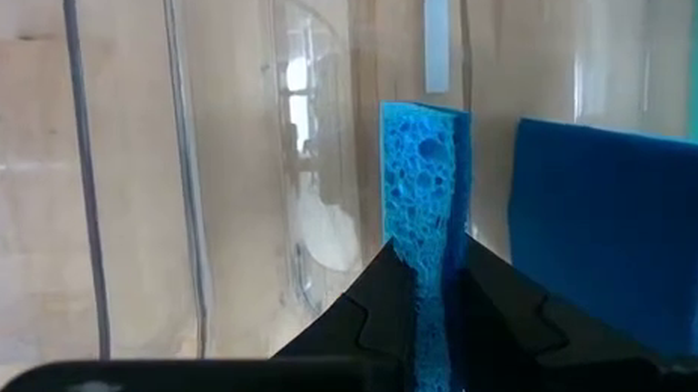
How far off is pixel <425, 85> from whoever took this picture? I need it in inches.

7.4 inches

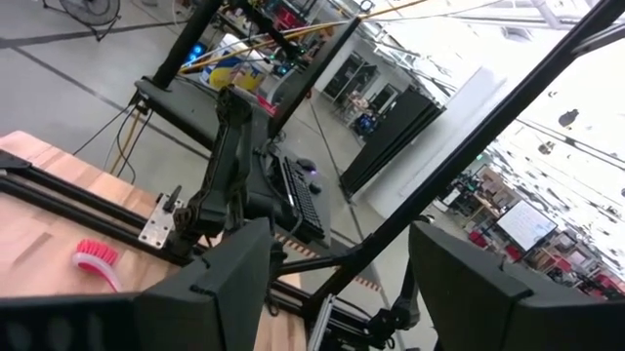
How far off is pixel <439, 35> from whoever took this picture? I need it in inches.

186.2 inches

